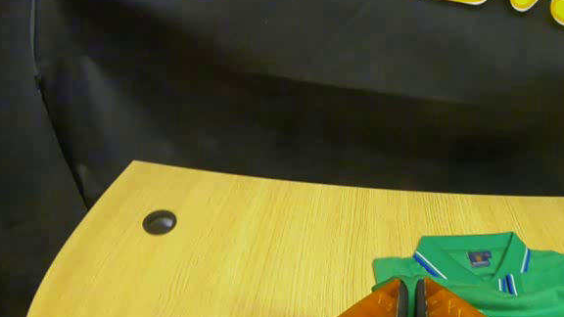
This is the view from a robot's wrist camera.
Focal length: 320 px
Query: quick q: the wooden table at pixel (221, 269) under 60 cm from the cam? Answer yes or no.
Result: Yes.
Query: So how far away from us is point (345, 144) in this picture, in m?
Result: Depth: 0.483 m.
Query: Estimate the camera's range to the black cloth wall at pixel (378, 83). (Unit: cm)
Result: 40.3 cm or so.
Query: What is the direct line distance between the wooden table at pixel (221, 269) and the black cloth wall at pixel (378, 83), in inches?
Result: About 13.7 in, straight-line.
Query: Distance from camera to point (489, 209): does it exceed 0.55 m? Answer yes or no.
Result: No.
